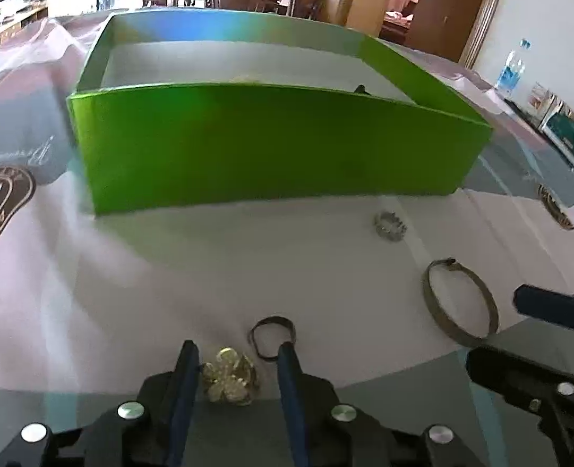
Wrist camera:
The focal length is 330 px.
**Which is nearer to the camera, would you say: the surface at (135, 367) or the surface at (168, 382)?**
the surface at (168, 382)

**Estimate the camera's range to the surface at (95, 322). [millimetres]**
119mm

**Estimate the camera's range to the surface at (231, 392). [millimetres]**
111mm

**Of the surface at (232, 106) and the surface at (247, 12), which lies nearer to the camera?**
the surface at (232, 106)

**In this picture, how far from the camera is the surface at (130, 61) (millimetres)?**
262mm

